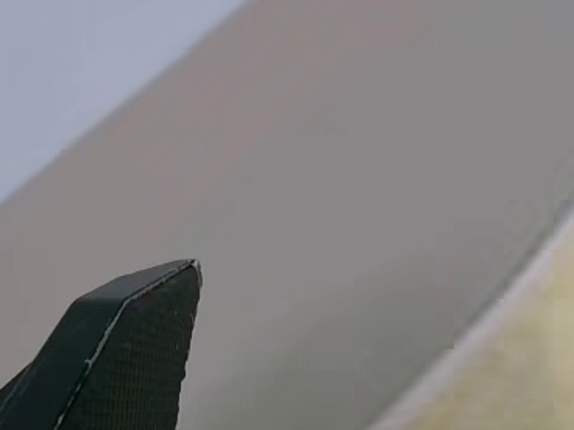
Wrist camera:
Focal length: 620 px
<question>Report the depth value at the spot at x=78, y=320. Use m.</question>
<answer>0.08 m</answer>
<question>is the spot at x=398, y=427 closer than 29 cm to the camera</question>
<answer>Yes</answer>
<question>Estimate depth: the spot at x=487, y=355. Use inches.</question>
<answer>8 in</answer>
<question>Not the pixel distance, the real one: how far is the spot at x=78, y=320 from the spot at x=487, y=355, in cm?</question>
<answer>15 cm</answer>
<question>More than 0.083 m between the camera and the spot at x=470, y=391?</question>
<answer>Yes</answer>
